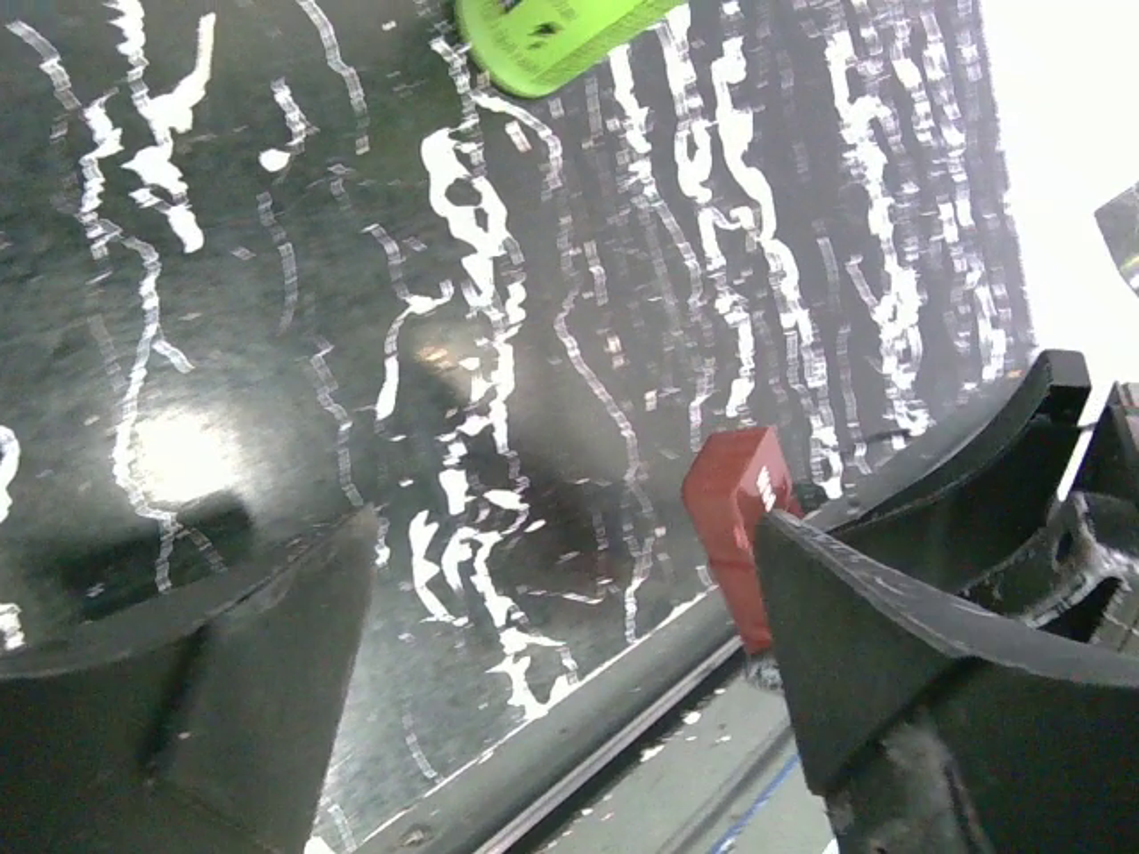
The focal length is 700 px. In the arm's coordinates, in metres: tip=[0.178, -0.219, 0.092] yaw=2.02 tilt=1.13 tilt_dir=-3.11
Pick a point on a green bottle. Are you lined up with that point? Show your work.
Green bottle: pixel (531, 45)
Spot straight below the gripper: (389, 516)
Error right in the image ≈ 0.028 m
Error up in the image ≈ 0.153 m
Image right, in the arm's axes = (cos(yaw), sin(yaw)) = (cos(2.02), sin(2.02)) = (-0.434, 0.901)
Image up, in the arm's axes = (-sin(yaw), cos(yaw)) = (-0.901, -0.434)
Move = error right × image right + error up × image up = 0.028 × (-0.434, 0.901) + 0.153 × (-0.901, -0.434) = (-0.150, -0.041) m
Target = tip + move = (0.178, -0.219) + (-0.150, -0.041) = (0.028, -0.260) m
Distance to move = √((-0.150)² + (-0.041)²) = 0.156 m
Lined up (within 0.02 m)? 0.156 ≥ 0.02, so no
